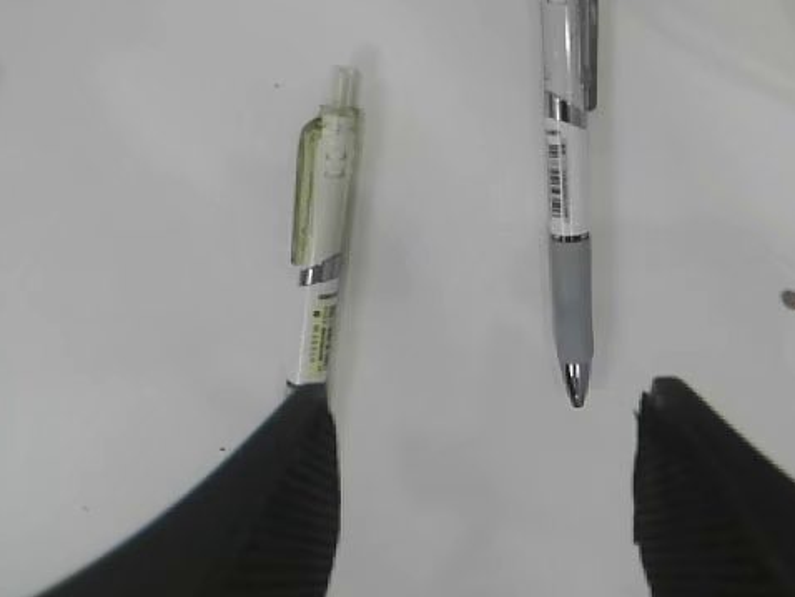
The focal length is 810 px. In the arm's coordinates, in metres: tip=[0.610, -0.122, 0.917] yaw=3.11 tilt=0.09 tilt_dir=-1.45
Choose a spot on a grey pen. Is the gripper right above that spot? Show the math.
Grey pen: at (562, 182)
Going straight down, the gripper lands at: (479, 178)
Offset right in the image ≈ 0.024 m
Offset up in the image ≈ 0.002 m
Image right, in the arm's axes = (cos(yaw), sin(yaw)) = (cos(3.11), sin(3.11)) = (-1.000, 0.032)
Image up, in the arm's axes = (-sin(yaw), cos(yaw)) = (-0.032, -1.000)
Move = offset right · image right + offset up · image up = 0.024 · (-1.000, 0.032) + 0.002 · (-0.032, -1.000) = (-0.024, -0.001) m
New position = tip + move = (0.610, -0.122) + (-0.024, -0.001) = (0.586, -0.123) m
Distance to move = √((-0.024)² + (-0.001)²) = 0.024 m
Lined up (within 0.02 m)? 0.024 ≥ 0.02, so no
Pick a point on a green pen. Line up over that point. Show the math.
Green pen: at (323, 223)
Going straight down, the gripper lands at: (479, 178)
Offset right in the image ≈ -0.044 m
Offset up in the image ≈ -0.010 m
Image right, in the arm's axes = (cos(yaw), sin(yaw)) = (cos(3.11), sin(3.11)) = (-1.000, 0.032)
Image up, in the arm's axes = (-sin(yaw), cos(yaw)) = (-0.032, -1.000)
Move = offset right · image right + offset up · image up = -0.044 · (-1.000, 0.032) + (-0.010) · (-0.032, -1.000) = (0.044, 0.009) m
New position = tip + move = (0.610, -0.122) + (0.044, 0.009) = (0.654, -0.113) m
Distance to move = √(0.044² + 0.009²) = 0.045 m
Already lined up (within 0.02 m)? 0.045 ≥ 0.02, so no
